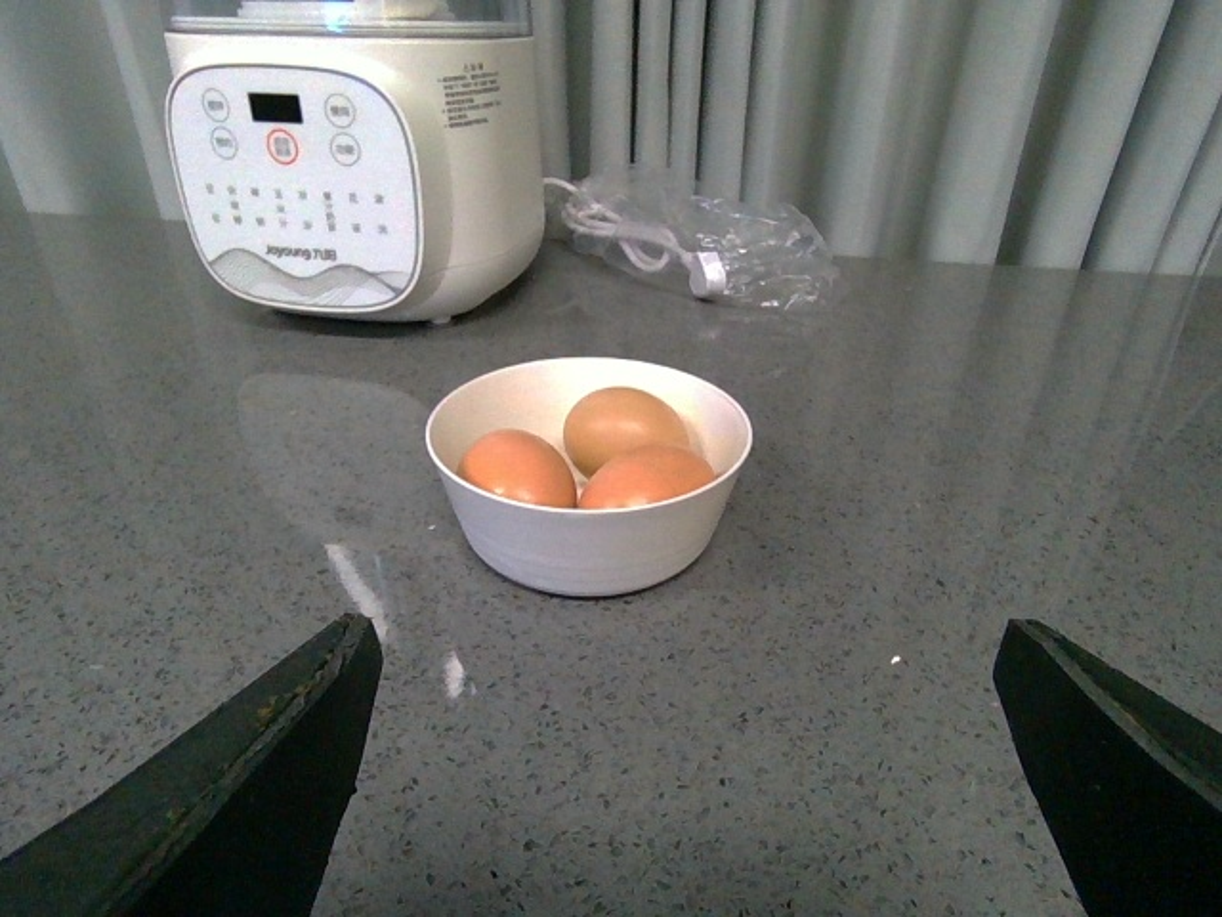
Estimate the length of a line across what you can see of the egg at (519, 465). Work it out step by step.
Real size ≈ 4.1 cm
Edge pixels: (469, 449), (576, 484)
Size in the image = √((576 - 469)² + (484 - 449)²) = 113 px
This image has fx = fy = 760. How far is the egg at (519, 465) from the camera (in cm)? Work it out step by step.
Distance = focal length · real size / size in the image = 760 · 4.1 / 113 = 27.6 cm
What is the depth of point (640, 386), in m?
0.325
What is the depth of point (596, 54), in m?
0.614
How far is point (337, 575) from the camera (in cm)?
27.7
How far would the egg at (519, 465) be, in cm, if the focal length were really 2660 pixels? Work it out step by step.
Distance = focal length · real size / size in the image = 2660 · 4.1 / 113 = 96.5 cm
